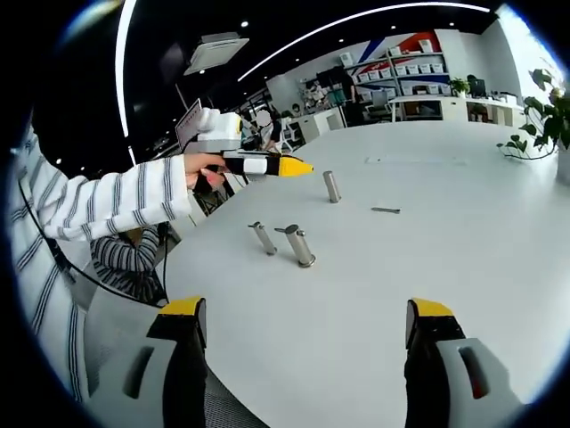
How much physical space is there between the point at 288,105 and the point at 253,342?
6.221 meters

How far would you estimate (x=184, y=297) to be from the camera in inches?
11.86

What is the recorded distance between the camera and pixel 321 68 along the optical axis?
422.3 cm

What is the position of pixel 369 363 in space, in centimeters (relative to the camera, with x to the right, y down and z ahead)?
(6.8, 13.6, 12.9)

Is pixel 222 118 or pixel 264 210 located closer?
pixel 222 118

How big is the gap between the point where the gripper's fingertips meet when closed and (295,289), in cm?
12.2

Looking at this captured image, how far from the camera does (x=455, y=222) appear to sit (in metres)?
0.213

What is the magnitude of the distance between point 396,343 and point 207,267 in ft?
1.186

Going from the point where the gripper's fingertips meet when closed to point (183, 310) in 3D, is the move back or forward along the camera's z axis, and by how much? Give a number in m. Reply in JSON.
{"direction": "back", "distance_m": 0.046}

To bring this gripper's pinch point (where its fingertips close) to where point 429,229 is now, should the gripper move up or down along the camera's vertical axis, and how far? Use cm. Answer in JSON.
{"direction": "up", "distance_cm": 4.5}

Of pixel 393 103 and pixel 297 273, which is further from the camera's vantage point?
pixel 393 103

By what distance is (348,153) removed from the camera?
61.7cm

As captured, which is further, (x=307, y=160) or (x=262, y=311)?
(x=307, y=160)

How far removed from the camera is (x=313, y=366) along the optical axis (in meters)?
0.146

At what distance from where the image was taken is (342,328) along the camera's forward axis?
0.566 feet

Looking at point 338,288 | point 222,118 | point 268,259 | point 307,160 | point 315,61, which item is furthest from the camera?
point 315,61

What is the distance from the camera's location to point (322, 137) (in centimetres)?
101.7

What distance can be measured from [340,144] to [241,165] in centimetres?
60.4

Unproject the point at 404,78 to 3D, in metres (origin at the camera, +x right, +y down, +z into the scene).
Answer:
(2.739, -3.559, 3.199)

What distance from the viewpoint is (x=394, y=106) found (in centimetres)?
231.2

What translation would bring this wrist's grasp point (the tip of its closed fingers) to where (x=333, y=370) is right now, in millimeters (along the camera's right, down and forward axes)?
(31, 84, 10)

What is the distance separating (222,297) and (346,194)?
317 millimetres

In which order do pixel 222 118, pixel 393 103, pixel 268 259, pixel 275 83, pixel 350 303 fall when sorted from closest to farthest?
pixel 350 303 < pixel 222 118 < pixel 268 259 < pixel 393 103 < pixel 275 83

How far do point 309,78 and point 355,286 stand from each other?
6.111m

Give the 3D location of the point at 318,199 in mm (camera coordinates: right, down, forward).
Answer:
(49, -43, 422)

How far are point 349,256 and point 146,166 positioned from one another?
13.39 inches

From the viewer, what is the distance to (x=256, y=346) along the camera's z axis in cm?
18.4
